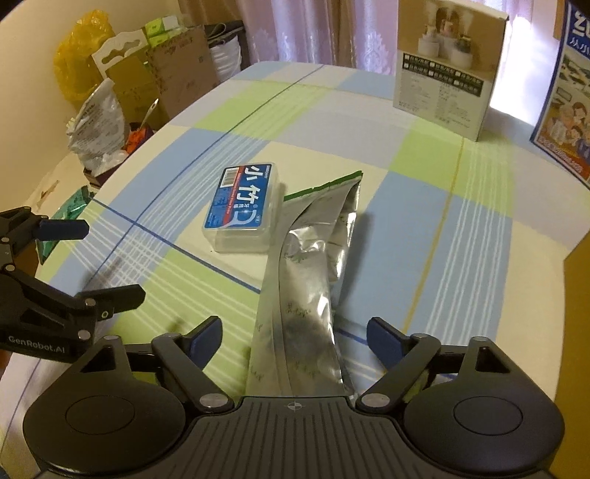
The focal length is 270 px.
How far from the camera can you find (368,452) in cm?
4.1

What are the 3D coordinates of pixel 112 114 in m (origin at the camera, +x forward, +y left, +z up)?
(0.739, 0.650, 0.507)

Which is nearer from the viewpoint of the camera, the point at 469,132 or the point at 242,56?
the point at 469,132

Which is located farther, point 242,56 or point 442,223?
point 242,56

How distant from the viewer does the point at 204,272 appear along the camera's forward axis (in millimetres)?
228

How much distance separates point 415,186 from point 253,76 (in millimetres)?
390

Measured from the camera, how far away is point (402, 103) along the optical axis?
324 mm

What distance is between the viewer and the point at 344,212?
0.17 metres

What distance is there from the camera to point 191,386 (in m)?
0.06

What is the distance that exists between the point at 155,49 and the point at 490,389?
1.12 meters

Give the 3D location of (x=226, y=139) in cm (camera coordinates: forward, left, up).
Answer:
(33.1, 8.7, 15.1)

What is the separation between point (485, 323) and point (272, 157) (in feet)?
0.88

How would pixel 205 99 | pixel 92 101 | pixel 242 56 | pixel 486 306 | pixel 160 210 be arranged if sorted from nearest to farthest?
pixel 486 306, pixel 160 210, pixel 205 99, pixel 92 101, pixel 242 56

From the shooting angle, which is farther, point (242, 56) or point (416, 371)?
point (242, 56)

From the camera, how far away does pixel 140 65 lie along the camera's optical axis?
686 mm

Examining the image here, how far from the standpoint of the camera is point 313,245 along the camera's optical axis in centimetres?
15.2

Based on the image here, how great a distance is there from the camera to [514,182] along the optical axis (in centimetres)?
24.2

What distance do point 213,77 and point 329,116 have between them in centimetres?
101.5

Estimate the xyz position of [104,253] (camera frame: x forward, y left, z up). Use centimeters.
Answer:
(25.7, 21.0, 0.2)

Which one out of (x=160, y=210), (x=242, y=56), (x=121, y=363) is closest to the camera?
(x=121, y=363)

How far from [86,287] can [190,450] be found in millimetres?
280

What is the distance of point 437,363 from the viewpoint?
0.244 feet

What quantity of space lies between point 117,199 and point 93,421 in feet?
1.12
